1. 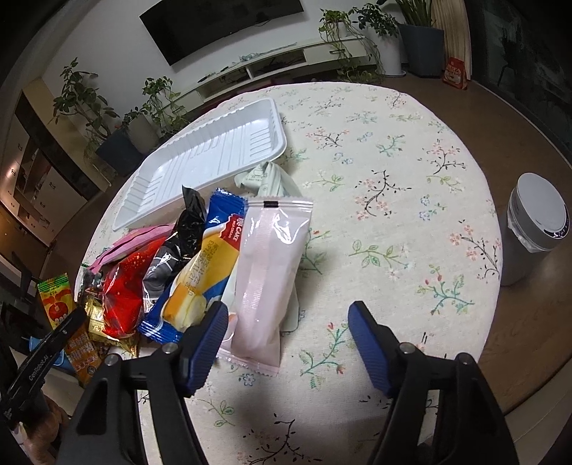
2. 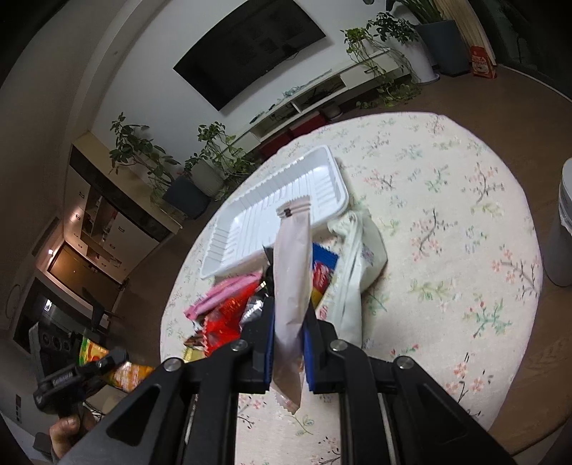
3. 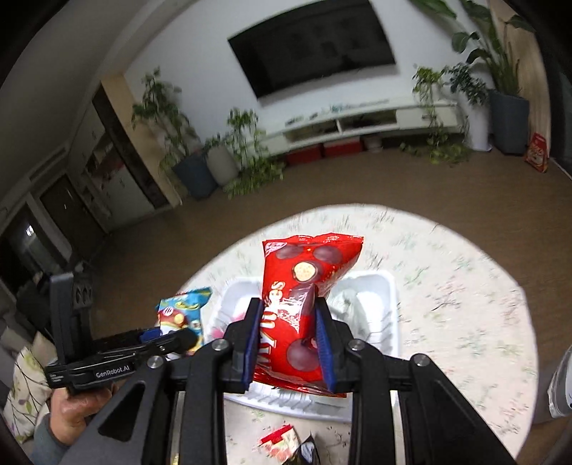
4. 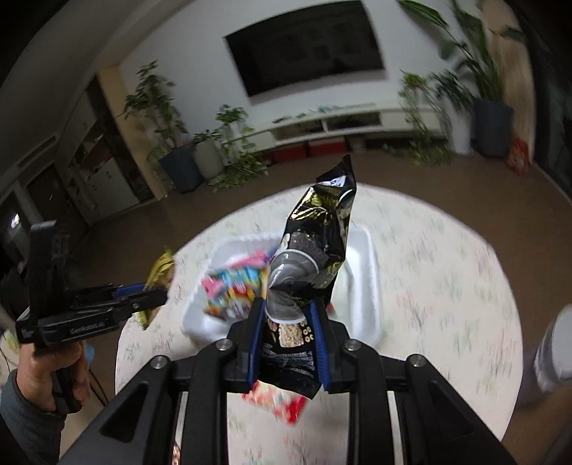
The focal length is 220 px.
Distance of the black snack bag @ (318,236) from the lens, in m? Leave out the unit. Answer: 0.106
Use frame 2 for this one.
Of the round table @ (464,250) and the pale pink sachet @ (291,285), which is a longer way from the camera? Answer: round table
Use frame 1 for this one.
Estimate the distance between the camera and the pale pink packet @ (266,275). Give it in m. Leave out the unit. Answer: 0.125
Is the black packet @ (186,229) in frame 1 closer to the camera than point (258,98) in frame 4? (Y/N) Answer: Y
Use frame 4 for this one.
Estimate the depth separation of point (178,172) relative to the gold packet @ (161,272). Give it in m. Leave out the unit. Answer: 1.813
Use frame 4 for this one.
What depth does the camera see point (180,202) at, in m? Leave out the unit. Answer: 2.182
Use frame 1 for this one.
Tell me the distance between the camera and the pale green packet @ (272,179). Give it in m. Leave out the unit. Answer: 0.161
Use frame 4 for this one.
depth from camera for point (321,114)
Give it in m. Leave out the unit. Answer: 1.553
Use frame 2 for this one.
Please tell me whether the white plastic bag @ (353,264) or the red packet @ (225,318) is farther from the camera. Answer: red packet
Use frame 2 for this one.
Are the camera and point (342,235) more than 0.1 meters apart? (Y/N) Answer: Y
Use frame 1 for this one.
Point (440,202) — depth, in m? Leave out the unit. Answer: 0.143
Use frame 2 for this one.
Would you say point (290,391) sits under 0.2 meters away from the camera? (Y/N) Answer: Y
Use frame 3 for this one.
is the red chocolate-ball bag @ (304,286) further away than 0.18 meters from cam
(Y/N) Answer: N
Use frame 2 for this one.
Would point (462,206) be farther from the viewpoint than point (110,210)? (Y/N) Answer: N
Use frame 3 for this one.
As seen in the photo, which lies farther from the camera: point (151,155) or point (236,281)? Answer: point (151,155)
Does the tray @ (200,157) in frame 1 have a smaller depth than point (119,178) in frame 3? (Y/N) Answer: Y
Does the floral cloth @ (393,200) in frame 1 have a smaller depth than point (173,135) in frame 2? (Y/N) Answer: Y
